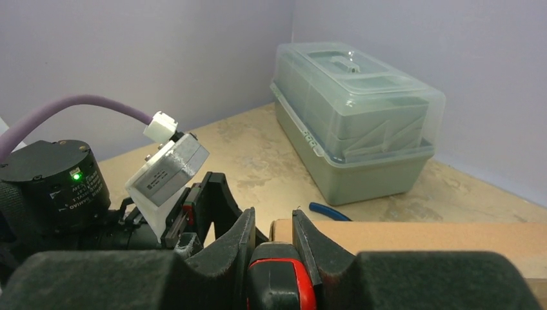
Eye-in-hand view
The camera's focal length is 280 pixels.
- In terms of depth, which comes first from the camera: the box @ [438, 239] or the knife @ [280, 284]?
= knife
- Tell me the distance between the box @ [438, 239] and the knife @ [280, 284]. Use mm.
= 216
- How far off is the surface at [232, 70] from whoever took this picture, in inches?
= 31.8
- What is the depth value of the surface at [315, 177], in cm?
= 56.5
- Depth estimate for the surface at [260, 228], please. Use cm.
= 48.7
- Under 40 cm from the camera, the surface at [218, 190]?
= yes
